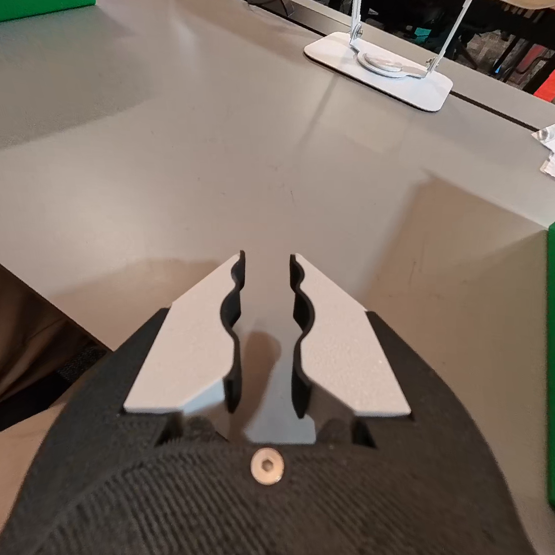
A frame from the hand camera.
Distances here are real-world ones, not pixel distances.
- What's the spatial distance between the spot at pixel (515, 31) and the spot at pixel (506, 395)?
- 183 cm
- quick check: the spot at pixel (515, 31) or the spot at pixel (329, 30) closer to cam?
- The spot at pixel (329, 30) sits closer.
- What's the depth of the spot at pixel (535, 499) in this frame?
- It's about 15 cm away.
